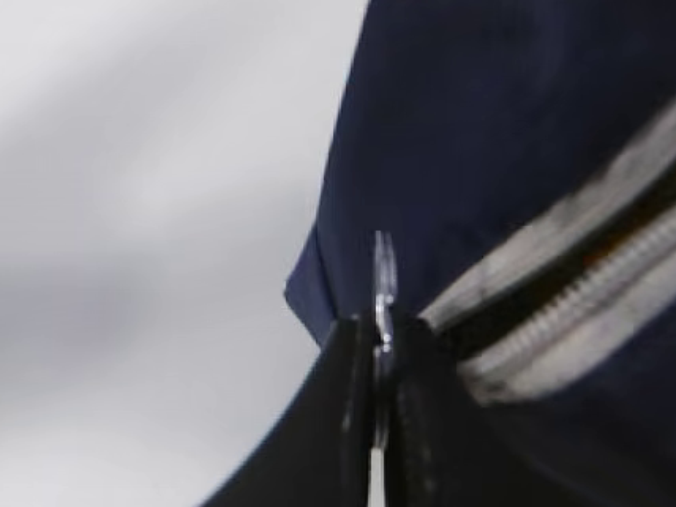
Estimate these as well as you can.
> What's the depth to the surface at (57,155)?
I'd estimate 35.2 centimetres.
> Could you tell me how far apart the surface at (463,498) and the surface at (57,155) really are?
About 31.8 centimetres.
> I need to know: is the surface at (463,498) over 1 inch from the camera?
Yep
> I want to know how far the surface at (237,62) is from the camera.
About 37.3 centimetres from the camera.
